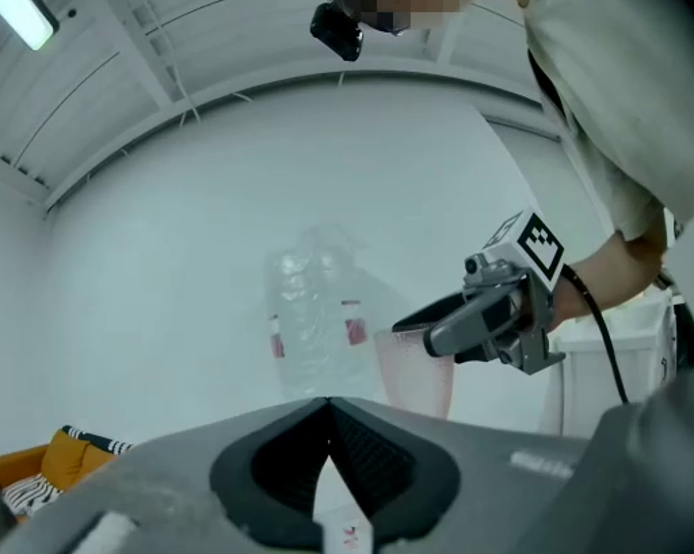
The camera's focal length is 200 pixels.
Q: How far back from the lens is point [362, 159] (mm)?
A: Somewhere near 969 millimeters.
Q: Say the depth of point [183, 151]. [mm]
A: About 947 millimeters from the camera.
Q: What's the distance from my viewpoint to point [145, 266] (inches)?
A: 29.1 inches, roughly.
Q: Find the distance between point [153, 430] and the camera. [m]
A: Point [153, 430] sits about 0.529 meters away.
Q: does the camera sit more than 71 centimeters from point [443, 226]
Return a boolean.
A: True
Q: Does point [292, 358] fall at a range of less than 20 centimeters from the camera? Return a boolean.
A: False
